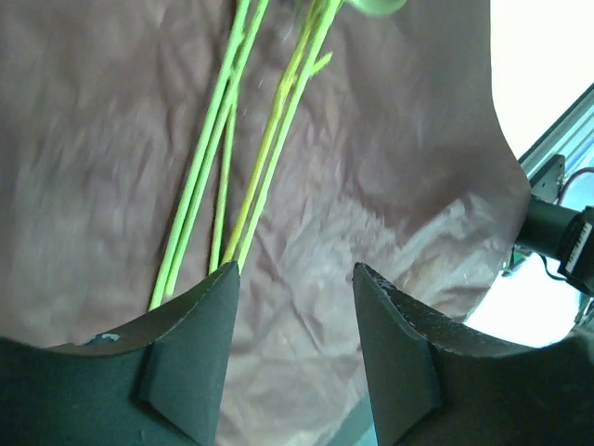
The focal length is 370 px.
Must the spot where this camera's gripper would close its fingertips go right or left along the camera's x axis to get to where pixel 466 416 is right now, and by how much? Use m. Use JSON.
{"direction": "right", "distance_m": 0.028}

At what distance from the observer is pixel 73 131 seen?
17.2cm

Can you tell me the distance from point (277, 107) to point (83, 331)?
176mm

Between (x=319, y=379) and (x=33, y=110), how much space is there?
301 mm

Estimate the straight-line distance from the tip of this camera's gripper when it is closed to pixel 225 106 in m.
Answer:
0.110

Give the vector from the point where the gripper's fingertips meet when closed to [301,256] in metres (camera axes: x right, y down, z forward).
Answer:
(0.003, 0.005, 0.135)

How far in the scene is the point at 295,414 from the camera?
0.332 meters

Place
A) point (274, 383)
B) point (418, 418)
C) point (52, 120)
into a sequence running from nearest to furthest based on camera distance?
point (418, 418) → point (52, 120) → point (274, 383)

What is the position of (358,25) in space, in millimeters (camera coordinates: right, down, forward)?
(39, -134, 239)

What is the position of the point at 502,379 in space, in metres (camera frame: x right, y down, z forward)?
(0.026, 0.019, 0.046)

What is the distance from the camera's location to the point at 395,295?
105 millimetres

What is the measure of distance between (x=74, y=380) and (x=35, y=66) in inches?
6.49

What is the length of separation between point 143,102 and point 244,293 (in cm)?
14.5

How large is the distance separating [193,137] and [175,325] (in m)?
0.145

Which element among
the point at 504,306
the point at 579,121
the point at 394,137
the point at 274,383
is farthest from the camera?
the point at 504,306

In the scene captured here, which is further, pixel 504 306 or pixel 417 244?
pixel 504 306

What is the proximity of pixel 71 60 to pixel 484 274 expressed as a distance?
1.275 ft

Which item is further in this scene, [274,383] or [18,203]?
[274,383]

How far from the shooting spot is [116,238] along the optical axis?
0.202m

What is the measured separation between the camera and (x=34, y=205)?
175 millimetres

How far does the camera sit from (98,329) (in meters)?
0.216

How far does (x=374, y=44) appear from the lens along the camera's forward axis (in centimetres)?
25.1

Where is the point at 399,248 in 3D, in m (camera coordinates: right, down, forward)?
(0.092, 0.018, 0.336)

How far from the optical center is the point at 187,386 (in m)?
0.086

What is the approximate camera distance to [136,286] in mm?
219

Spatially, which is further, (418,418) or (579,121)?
(579,121)

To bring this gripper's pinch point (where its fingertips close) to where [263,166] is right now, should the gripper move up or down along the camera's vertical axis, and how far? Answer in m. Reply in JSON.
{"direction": "up", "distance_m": 0.057}
